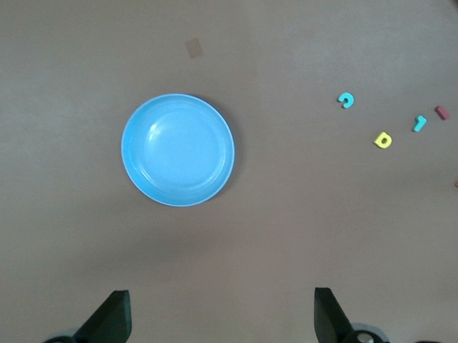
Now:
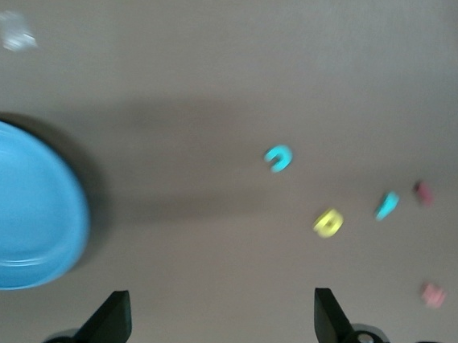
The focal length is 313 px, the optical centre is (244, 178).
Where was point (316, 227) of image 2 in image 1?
[375, 145]
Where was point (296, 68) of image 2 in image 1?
[350, 45]
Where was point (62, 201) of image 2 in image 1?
[216, 143]
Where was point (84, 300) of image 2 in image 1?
[225, 216]
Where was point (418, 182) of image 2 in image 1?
[437, 107]
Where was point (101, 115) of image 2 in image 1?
[238, 86]
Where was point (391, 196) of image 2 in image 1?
[420, 119]
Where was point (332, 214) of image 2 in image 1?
[384, 134]
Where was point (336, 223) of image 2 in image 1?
[387, 140]
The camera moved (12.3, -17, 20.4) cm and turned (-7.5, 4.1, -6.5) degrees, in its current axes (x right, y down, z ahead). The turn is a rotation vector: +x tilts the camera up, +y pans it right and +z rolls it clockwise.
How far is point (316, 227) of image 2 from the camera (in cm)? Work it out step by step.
Match in image 1: (375, 145)
Lens distortion: small
Corrected for the turn = (375, 145) rotated by (7.5, -4.1, 6.5) degrees = (357, 118)
Shift in y = 118 - 227 = -109 px
Pixels from centre = 118 - 178 = -60 px
Depth = (focal length * move down - pixels from centre * move ahead) / shift = (313 * (-17) - (-60) * 20.4) / (-109) = (-5321 - (-1224)) / (-109) = -4097 / (-109) = 37.6 cm
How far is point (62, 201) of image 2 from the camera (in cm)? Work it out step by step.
Match in image 1: (216, 143)
Lens distortion: small
Corrected for the turn = (216, 143) rotated by (7.5, -4.1, 6.5) degrees = (199, 96)
Shift in x = 199 - 62 = 137 px
Pixels from centre = 199 - 244 = -45 px
Depth = (focal length * move right - pixels from centre * move ahead) / shift = (313 * 12.3 - (-45) * 20.4) / 137 = (3849.9 - (-918)) / 137 = 4767.9 / 137 = 34.8 cm
